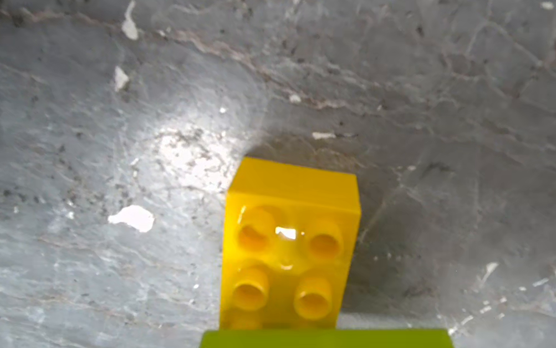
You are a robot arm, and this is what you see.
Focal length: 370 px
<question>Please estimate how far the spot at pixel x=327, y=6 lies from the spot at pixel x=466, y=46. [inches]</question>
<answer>Roughly 1.4 inches in a straight line.</answer>
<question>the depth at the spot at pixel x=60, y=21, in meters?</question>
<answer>The spot at pixel x=60, y=21 sits about 0.097 meters away.</answer>
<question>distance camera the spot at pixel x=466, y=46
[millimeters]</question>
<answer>The spot at pixel x=466, y=46 sits about 84 millimeters away.</answer>
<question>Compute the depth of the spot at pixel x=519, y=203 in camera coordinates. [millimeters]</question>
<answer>Around 99 millimeters.</answer>
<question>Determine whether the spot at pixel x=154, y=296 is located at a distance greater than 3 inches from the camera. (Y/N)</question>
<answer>Y.</answer>
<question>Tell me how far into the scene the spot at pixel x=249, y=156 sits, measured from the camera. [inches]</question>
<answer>Maybe 4.1 inches.</answer>
